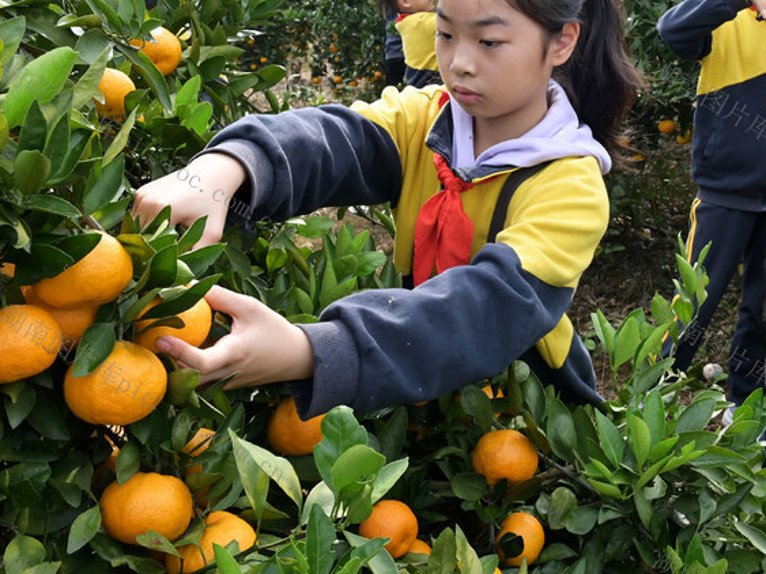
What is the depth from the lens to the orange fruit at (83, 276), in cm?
82.2
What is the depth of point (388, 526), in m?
1.091
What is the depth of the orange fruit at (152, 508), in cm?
87.1
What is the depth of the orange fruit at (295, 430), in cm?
112.1
